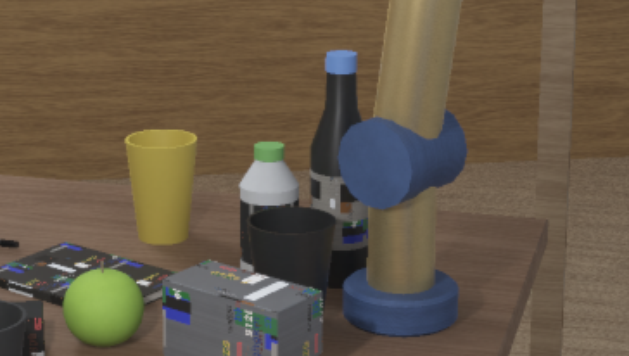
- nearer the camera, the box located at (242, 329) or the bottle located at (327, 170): box
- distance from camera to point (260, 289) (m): 1.38
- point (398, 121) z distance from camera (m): 1.45
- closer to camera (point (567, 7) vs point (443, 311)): point (443, 311)
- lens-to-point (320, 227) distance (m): 1.52
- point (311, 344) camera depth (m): 1.38
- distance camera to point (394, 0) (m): 1.42
